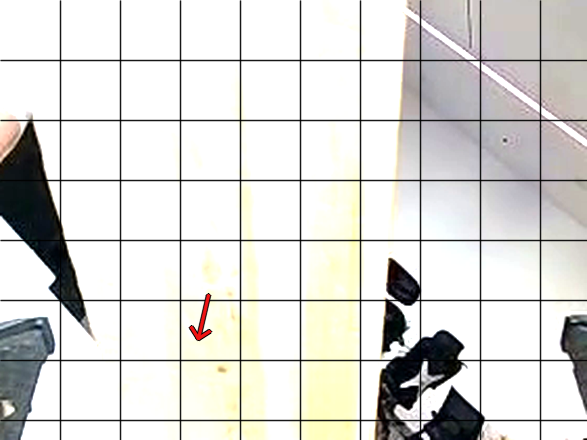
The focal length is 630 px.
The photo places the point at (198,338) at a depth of 90mm.
